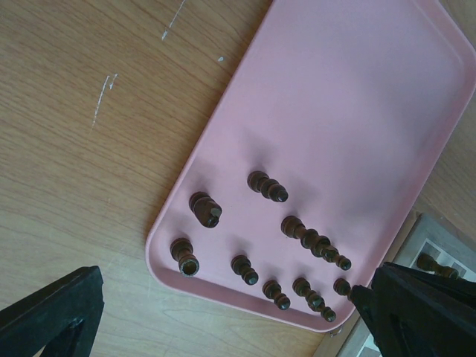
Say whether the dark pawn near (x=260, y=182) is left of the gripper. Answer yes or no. No.
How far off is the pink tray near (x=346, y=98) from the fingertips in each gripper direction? Right: 9.2 cm, then up: 3.1 cm, then forward: 18.0 cm.
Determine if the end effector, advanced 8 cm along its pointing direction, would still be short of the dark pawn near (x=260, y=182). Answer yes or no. Yes.
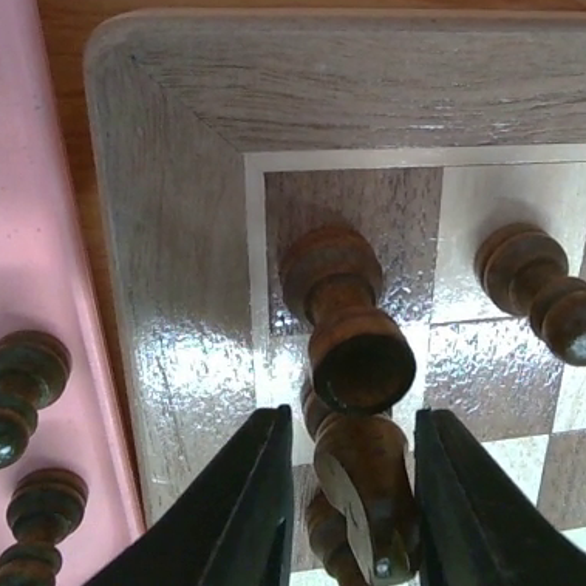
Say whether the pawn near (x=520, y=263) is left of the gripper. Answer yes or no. No.
